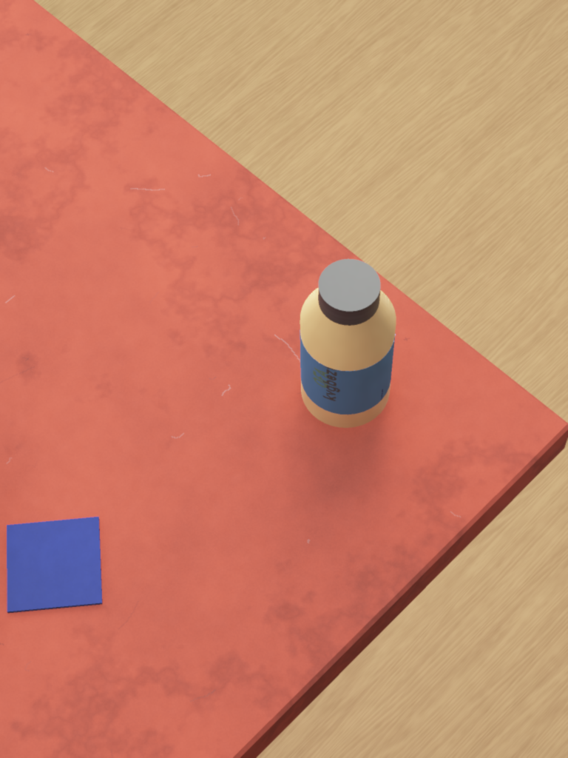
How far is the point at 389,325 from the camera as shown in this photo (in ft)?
2.447

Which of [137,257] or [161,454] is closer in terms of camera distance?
[161,454]

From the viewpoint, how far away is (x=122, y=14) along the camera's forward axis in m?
2.005

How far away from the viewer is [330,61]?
6.430ft

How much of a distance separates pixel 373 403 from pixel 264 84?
1.219m

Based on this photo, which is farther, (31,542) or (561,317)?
(561,317)

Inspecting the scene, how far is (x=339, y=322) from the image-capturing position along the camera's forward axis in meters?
0.730

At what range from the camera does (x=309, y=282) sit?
33.45 inches

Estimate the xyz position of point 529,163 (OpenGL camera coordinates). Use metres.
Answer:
(0.304, 0.266, -1.873)

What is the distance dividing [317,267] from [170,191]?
0.331ft

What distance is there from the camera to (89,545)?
0.771 meters

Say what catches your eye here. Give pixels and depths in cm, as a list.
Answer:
- tile (53, 565): 76.6 cm

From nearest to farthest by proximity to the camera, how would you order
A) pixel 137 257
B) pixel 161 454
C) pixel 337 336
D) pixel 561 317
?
pixel 337 336 < pixel 161 454 < pixel 137 257 < pixel 561 317

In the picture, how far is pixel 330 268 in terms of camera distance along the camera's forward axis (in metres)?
0.731

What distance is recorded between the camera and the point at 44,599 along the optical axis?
757mm

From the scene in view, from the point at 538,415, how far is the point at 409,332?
0.085 m

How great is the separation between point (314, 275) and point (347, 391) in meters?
0.106

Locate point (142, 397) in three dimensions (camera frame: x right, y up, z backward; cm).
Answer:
(-7.6, -1.0, -81.5)
